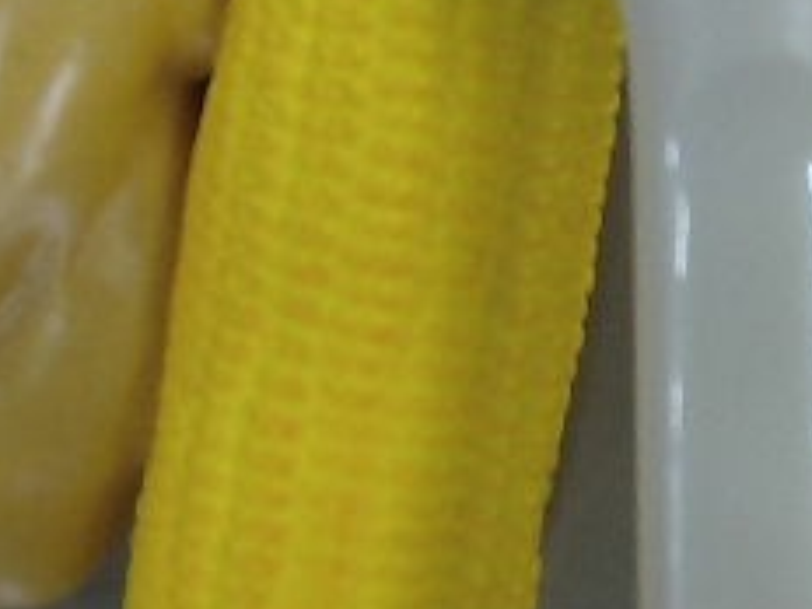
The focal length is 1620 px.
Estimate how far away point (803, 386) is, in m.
0.131
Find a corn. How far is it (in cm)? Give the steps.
Location: (407, 124)
Endpoints: (212, 92), (606, 153)
Size in the image = √((606 − 212)² + (153 − 92)²) = 399 px
Real size ≈ 4.6 cm
Distance from the camera = focal length × real size / size in the image = 1620 × 4.6 / 399 = 18.7 cm
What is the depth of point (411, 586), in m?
0.182
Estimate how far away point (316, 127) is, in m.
0.175
